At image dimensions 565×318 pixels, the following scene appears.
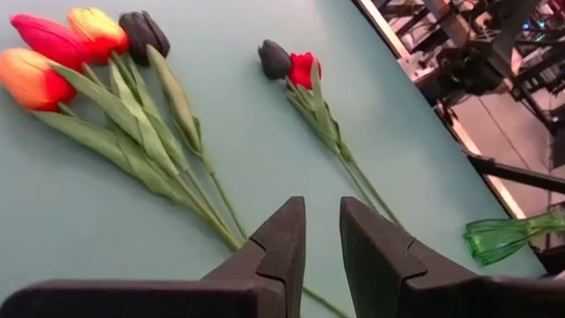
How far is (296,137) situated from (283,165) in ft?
0.154

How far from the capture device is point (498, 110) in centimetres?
411.1

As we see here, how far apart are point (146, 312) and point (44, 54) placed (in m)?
0.259

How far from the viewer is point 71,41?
23.4 centimetres

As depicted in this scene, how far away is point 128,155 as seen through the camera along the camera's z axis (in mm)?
243

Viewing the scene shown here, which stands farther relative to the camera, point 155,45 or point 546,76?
point 546,76

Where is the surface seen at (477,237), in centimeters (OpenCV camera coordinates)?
(29.2, 11.8, 49.2)

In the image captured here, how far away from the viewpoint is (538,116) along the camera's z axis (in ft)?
4.778

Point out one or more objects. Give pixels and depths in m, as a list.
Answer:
- green vase (506, 237): 0.471 m

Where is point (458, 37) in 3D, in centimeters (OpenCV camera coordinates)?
(77.6, -53.3, 143.9)

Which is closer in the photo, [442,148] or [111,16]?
[111,16]

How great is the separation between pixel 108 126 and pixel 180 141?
55 millimetres

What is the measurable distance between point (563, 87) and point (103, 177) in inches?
100.83

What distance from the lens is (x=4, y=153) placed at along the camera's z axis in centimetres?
21.0

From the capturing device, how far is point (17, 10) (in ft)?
0.839

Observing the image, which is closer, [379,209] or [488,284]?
[488,284]

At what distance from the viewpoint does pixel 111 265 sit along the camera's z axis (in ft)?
0.708

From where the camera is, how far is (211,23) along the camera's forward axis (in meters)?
0.381
